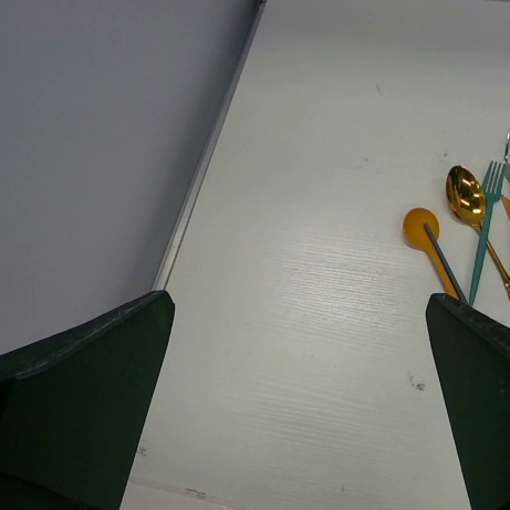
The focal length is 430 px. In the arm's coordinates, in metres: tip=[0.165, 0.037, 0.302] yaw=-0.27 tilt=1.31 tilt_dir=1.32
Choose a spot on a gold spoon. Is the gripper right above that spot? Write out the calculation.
Gold spoon: at (464, 189)
Going straight down, the gripper lands at: (334, 396)
Offset right in the picture ~ 0.147 m
Offset up in the picture ~ 0.212 m
Picture right, in the arm's axes = (cos(yaw), sin(yaw)) = (cos(-0.27), sin(-0.27)) = (0.964, -0.267)
Picture up, in the arm's axes = (-sin(yaw), cos(yaw)) = (0.267, 0.964)
Move = offset right * picture right + offset up * picture up = 0.147 * (0.964, -0.267) + 0.212 * (0.267, 0.964) = (0.198, 0.165) m
Target = tip + move = (0.165, 0.037) + (0.198, 0.165) = (0.363, 0.202) m
Length of the move = sqrt(0.198**2 + 0.165**2) = 0.258 m
Lined up (within 0.02 m)? 0.258 >= 0.02, so no
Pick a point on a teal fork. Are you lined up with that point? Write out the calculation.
Teal fork: at (492, 180)
Going straight down, the gripper lands at: (334, 396)
Offset right in the picture ~ 0.188 m
Offset up in the picture ~ 0.236 m
Picture right, in the arm's axes = (cos(yaw), sin(yaw)) = (cos(-0.27), sin(-0.27)) = (0.964, -0.267)
Picture up, in the arm's axes = (-sin(yaw), cos(yaw)) = (0.267, 0.964)
Move = offset right * picture right + offset up * picture up = 0.188 * (0.964, -0.267) + 0.236 * (0.267, 0.964) = (0.244, 0.177) m
Target = tip + move = (0.165, 0.037) + (0.244, 0.177) = (0.409, 0.214) m
Length of the move = sqrt(0.244**2 + 0.177**2) = 0.301 m
Lined up (within 0.02 m)? 0.301 >= 0.02, so no
